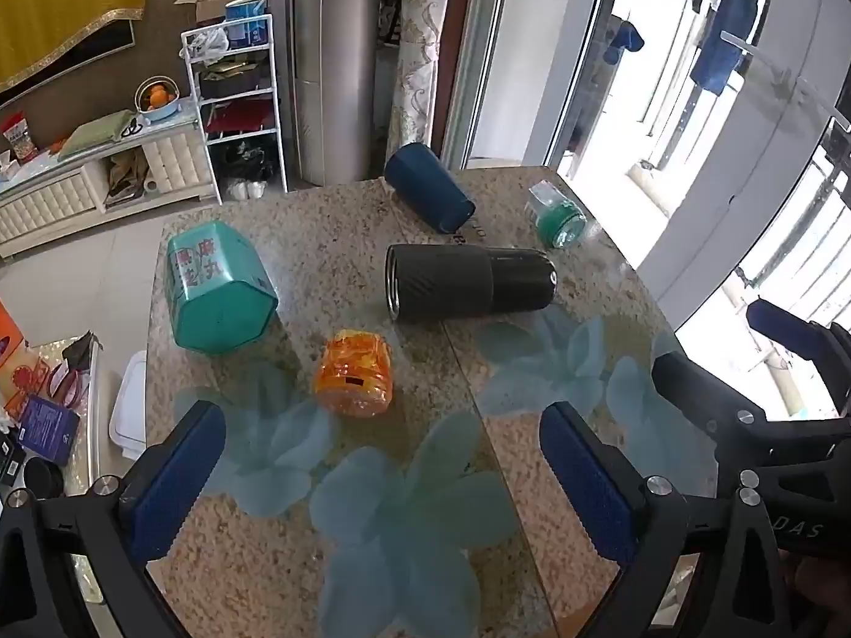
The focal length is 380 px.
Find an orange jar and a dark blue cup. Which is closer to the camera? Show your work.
Orange jar: at (354, 374), depth ≈ 25.4 cm
Dark blue cup: at (429, 187), depth ≈ 39.7 cm
Comparison: 25.4 < 39.7
Answer: orange jar
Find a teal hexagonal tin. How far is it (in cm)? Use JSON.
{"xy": [218, 288], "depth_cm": 25.6}
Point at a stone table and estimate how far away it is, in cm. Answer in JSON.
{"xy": [249, 582], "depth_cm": 20.5}
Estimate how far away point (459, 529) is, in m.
0.244
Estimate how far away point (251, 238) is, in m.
0.404
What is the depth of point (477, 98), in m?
1.222
